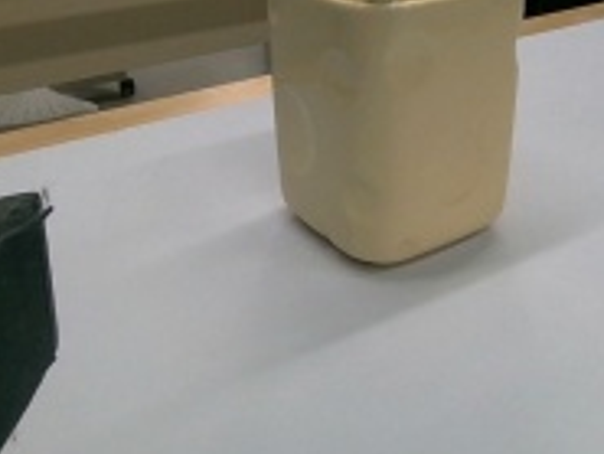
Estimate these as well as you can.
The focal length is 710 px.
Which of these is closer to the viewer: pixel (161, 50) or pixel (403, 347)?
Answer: Pixel (403, 347).
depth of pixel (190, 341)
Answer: About 25.7 cm.
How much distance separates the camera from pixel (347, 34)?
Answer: About 23.7 cm.
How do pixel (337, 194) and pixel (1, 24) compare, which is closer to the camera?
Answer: Pixel (337, 194).
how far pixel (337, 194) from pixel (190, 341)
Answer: About 7.8 cm.
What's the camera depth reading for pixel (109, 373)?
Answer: About 24.3 cm.
